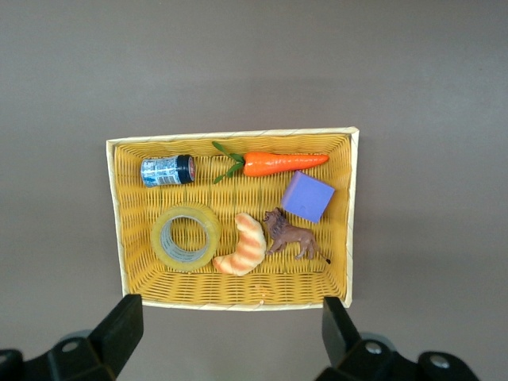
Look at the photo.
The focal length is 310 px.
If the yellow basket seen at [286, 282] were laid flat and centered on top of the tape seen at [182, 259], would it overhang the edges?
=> yes
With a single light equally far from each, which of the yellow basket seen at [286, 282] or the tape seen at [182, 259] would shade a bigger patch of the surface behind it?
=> the yellow basket
